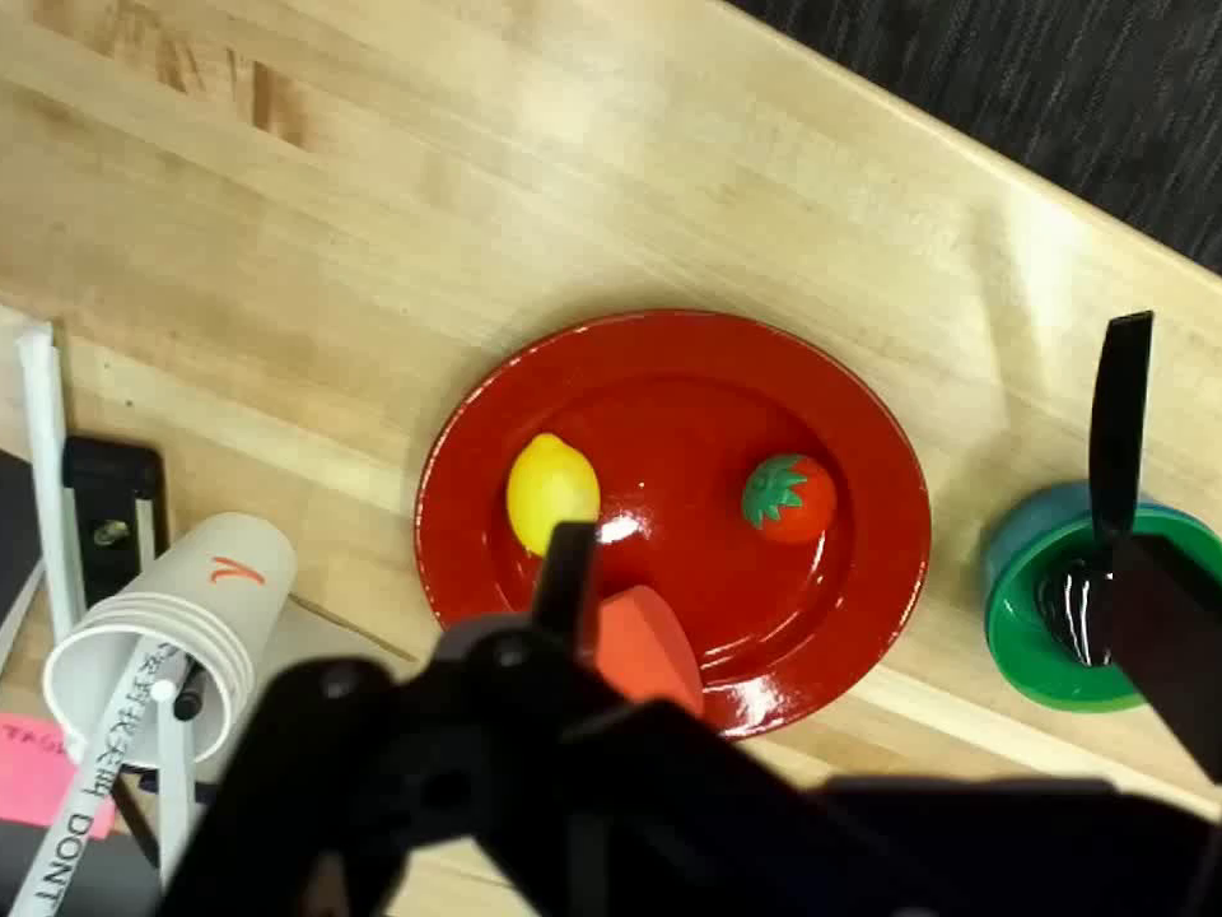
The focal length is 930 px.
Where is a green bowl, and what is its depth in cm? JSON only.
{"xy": [1067, 685], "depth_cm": 49.6}
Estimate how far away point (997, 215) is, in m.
0.416
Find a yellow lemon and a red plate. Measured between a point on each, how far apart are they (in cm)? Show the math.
Yellow lemon: pixel (551, 492), depth ≈ 44.0 cm
Red plate: pixel (681, 392), depth ≈ 45.0 cm
Gap in the image plane ≈ 7.7 cm
Depth gap = 45.0 − 44.0 = 1.0 cm
Distance = √(gap in the image plane² + depth gap²) = √(7.7² + 1.0²) = 7.8 cm
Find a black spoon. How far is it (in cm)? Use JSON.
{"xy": [1072, 590], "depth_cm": 46.5}
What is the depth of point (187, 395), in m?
0.449
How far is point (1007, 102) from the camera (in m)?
1.185
